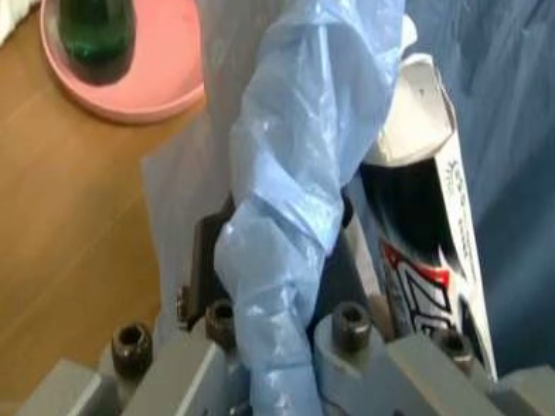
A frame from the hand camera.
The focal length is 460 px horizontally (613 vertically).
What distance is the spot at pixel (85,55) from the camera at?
17.2 in
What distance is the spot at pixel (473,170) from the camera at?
9.0 in
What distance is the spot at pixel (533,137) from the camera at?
8.5 in
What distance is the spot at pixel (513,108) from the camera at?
8.4 in
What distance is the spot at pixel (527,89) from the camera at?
8.2 in
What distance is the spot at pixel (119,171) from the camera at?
17.3 in
